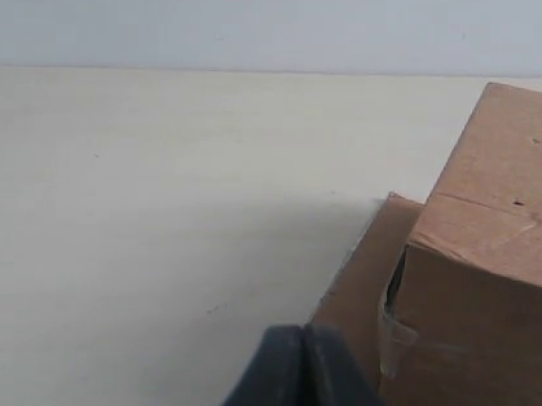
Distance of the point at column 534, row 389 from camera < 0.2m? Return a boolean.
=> False
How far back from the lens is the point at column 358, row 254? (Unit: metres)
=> 0.423m
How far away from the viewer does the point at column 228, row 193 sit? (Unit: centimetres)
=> 48.2cm
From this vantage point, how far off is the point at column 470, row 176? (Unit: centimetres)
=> 30.0cm
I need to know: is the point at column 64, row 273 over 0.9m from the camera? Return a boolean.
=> False
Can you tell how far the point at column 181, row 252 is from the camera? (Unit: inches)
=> 16.7in
